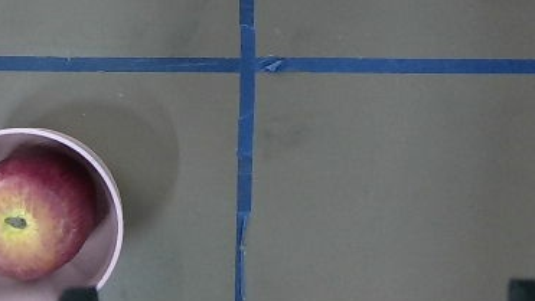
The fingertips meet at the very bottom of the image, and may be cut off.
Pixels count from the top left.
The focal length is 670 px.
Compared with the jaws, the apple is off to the left.
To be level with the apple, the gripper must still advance 21.9 cm.
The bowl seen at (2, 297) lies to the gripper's left.
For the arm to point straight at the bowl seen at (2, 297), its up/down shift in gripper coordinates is 11.6 cm down.
